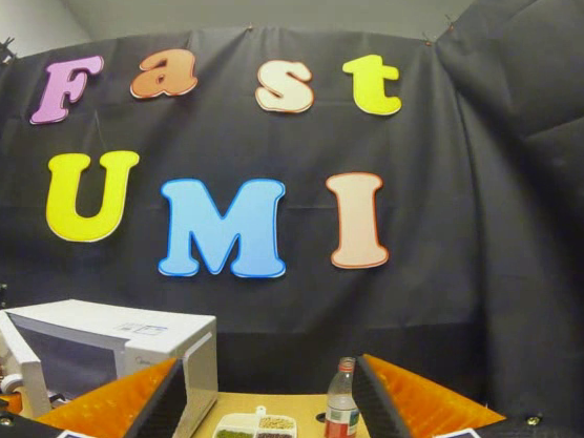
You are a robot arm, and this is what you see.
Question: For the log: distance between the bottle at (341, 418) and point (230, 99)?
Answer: About 1010 millimeters.

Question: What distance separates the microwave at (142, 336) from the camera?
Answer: About 481 millimeters.

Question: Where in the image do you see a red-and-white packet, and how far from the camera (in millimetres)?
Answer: Not found.

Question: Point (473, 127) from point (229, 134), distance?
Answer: About 736 millimeters.

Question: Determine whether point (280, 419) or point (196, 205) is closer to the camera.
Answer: Point (280, 419).

